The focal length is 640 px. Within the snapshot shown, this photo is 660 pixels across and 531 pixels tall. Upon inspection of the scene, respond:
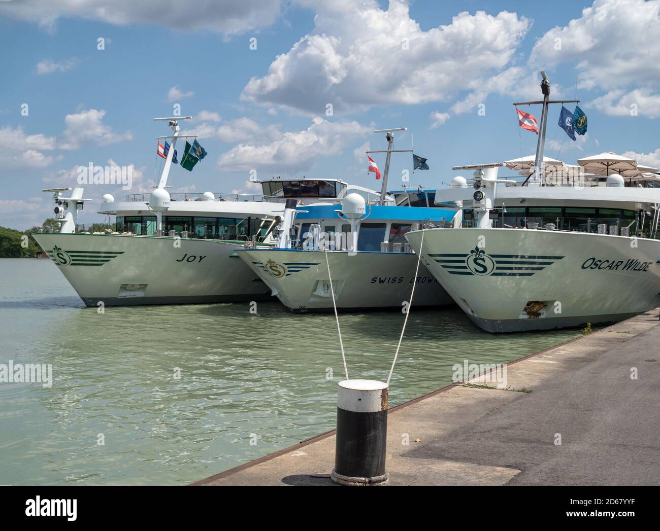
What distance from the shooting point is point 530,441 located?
5934mm

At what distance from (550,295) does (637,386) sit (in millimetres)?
7135

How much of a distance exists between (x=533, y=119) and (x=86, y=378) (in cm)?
1459

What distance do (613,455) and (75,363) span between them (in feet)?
31.6

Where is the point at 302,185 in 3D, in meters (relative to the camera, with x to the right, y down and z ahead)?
(-1.15, -3.35, 26.58)

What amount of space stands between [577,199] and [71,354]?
13.3 metres

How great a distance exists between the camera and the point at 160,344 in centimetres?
1413

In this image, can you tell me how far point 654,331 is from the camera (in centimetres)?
1309

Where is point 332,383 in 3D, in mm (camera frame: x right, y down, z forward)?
(45, 1887, 10156)

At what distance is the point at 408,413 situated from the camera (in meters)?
7.05

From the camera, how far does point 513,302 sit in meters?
15.0

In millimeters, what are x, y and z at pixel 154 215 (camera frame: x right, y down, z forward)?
(-6921, -1963, 25125)

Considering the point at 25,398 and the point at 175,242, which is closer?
the point at 25,398

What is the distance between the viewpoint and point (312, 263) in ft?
62.2

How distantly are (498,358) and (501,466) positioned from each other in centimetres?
755

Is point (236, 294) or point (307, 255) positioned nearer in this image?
point (307, 255)

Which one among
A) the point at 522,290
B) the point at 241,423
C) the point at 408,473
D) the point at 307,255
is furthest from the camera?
the point at 307,255

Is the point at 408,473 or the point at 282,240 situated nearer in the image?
the point at 408,473

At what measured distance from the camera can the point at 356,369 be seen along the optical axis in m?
11.3

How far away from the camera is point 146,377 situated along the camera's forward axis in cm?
1054

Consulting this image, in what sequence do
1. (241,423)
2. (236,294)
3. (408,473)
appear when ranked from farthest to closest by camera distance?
(236,294) → (241,423) → (408,473)

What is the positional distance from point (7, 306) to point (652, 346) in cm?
2184

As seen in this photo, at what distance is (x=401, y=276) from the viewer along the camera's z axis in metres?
20.6
